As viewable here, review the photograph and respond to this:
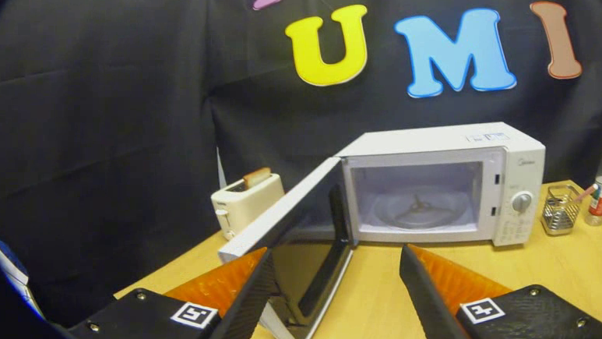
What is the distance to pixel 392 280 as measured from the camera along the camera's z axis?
404mm

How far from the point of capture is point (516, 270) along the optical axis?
29.9cm

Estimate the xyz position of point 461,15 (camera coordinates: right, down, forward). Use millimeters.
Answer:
(473, -539, 522)

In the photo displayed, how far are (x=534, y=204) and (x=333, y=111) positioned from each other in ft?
2.27

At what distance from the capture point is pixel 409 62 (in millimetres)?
675

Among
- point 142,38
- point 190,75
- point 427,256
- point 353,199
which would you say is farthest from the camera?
point 190,75

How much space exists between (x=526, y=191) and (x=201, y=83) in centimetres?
119.0

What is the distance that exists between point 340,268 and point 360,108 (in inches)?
23.02

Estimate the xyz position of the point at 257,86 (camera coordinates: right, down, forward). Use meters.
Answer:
(-0.181, -0.368, 0.951)

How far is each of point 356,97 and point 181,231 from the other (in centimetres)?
89.1

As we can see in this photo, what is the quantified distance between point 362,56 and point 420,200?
1.810 ft

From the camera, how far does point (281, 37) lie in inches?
33.68

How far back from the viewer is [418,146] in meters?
0.45

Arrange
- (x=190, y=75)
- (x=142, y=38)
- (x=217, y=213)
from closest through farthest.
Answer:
(x=217, y=213) → (x=142, y=38) → (x=190, y=75)

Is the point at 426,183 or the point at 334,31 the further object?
the point at 334,31

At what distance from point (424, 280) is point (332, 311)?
1.121ft

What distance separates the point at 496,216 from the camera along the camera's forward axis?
36.4cm

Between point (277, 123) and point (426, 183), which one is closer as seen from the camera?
point (426, 183)

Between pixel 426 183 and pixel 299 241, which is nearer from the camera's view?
pixel 299 241

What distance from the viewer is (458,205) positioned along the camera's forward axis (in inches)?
19.99

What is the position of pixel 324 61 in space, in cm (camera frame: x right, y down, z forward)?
(7.2, -42.6, 81.0)

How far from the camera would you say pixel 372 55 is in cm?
72.5

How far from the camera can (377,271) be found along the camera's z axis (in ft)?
1.45
